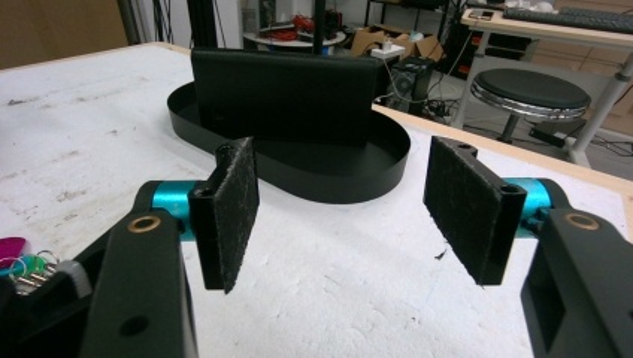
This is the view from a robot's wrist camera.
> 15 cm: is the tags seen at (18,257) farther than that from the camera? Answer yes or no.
Yes.
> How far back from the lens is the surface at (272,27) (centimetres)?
Around 281.1 cm.
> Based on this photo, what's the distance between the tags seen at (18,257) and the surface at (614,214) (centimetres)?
Around 47.8 cm.
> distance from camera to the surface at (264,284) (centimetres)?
Around 21.6 cm.
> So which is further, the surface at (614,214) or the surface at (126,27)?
The surface at (126,27).
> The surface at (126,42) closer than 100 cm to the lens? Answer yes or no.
No.
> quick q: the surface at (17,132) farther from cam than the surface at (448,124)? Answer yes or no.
No.
